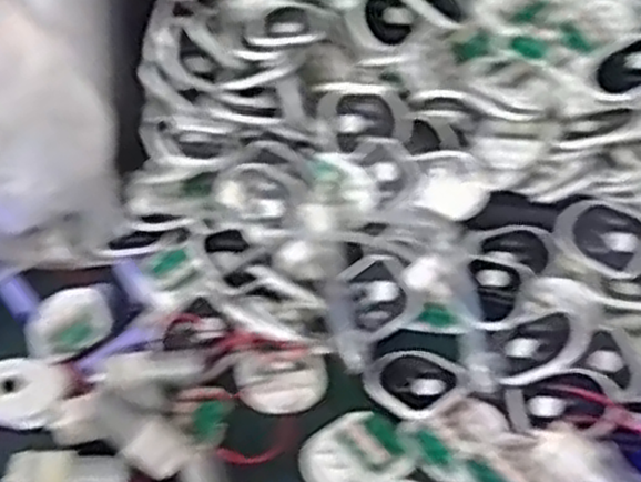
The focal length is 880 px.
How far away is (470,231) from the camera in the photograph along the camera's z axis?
0.633 m

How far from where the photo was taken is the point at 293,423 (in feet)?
1.750

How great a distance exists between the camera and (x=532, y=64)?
675 millimetres

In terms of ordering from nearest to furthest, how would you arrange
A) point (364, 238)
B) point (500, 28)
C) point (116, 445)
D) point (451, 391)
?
point (116, 445) → point (451, 391) → point (364, 238) → point (500, 28)

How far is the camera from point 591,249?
0.617 meters

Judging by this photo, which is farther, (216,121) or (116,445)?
(216,121)

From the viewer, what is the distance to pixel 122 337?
56.1 cm

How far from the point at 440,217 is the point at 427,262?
58 millimetres

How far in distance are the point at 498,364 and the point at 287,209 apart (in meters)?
0.181

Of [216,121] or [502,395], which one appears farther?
[216,121]

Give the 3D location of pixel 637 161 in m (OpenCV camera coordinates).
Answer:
(0.220, -0.055, 0.625)

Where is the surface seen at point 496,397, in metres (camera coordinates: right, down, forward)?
(0.108, 0.096, 0.549)

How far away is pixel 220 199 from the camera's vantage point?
2.104 ft

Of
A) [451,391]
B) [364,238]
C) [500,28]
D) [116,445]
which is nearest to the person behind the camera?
[116,445]

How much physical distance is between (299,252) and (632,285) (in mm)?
222

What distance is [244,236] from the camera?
2.005ft

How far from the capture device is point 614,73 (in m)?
0.640

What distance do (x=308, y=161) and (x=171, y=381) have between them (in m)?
0.202

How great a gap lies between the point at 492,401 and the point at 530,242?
12.7cm

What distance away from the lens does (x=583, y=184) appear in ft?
2.049

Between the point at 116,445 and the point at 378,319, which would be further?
the point at 378,319

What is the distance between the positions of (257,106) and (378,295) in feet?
0.566

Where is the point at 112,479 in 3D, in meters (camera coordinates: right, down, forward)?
(-0.115, 0.132, 0.482)
